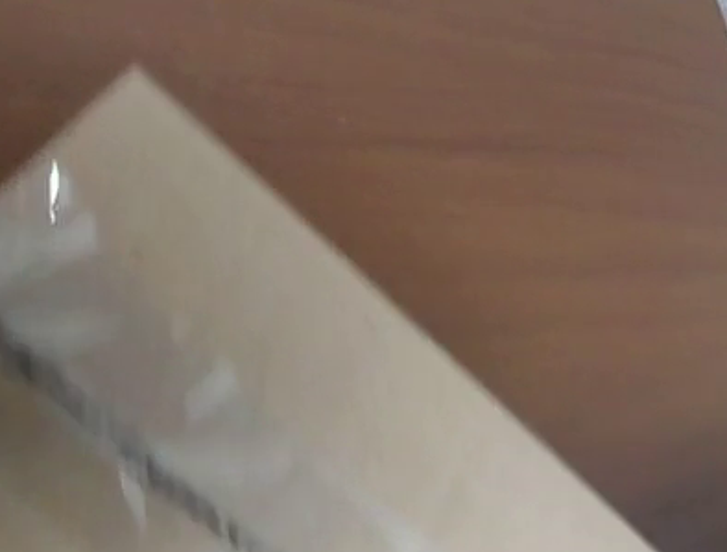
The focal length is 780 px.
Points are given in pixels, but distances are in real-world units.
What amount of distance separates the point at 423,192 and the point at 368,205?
37 mm

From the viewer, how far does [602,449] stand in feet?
1.450

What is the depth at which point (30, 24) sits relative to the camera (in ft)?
1.055

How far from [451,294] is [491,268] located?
3.3cm

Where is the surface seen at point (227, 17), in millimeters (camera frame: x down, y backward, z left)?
(-131, -378, 68)

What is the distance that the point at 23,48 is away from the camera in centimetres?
31.7

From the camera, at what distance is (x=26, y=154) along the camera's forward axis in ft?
1.015

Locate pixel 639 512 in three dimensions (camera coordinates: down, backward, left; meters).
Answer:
(0.149, -0.448, -0.174)

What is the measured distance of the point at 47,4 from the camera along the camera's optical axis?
12.88 inches

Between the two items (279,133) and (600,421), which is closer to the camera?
(279,133)

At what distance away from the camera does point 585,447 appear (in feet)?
1.430

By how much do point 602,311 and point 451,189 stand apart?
0.426 feet

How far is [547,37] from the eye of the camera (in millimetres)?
505

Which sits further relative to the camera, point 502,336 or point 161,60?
point 502,336

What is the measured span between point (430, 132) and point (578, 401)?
0.178 metres

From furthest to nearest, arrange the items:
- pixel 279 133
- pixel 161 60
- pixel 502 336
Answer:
pixel 502 336 → pixel 279 133 → pixel 161 60

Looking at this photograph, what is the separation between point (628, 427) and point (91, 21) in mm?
383

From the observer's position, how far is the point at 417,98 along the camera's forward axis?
0.429m

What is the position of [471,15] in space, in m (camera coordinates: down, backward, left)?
(-0.162, -0.471, -0.070)

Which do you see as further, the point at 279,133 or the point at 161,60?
the point at 279,133

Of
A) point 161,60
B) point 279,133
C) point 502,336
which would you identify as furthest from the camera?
point 502,336

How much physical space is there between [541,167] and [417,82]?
0.097m

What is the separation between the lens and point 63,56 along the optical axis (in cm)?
32.7
